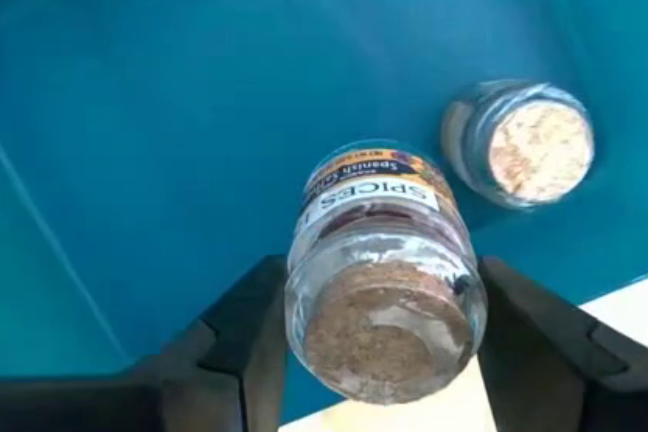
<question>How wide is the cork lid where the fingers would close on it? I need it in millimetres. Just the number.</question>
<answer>29</answer>
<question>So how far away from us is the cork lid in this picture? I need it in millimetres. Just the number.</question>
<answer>86</answer>
